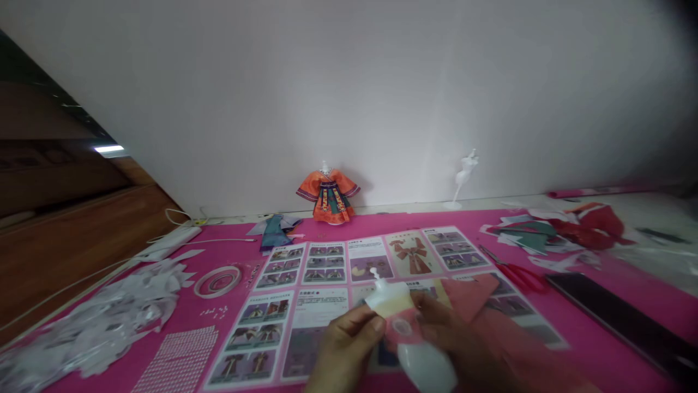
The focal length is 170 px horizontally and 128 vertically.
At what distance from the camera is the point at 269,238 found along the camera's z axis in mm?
490

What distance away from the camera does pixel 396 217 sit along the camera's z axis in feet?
1.935

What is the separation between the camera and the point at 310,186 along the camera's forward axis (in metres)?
0.484

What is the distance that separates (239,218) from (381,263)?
56.4 centimetres

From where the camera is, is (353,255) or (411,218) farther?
(411,218)

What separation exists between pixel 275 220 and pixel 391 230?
0.387 metres

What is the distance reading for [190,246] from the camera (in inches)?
19.75

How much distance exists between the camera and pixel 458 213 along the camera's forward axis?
58.2 centimetres

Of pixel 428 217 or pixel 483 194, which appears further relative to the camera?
pixel 483 194

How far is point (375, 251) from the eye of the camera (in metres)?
0.431

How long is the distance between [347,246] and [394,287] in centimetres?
26.6

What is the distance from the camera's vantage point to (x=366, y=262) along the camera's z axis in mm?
404

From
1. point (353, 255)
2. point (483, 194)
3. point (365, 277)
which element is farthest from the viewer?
point (483, 194)

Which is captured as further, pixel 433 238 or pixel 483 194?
pixel 483 194

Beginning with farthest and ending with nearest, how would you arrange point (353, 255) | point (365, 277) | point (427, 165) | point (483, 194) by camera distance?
point (483, 194) → point (427, 165) → point (353, 255) → point (365, 277)

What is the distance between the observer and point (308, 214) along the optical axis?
0.607m

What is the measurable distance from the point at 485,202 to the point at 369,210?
44.3 cm

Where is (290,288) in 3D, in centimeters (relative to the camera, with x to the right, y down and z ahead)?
(-13.0, 23.7, 34.2)

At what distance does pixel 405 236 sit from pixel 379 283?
268 millimetres

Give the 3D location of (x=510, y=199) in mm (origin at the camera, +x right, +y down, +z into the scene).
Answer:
(603, 3, 658)

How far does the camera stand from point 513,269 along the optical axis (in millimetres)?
362

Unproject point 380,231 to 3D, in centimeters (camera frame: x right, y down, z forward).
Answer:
(7.6, 13.1, 52.0)

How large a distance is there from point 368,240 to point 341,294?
17.5 centimetres
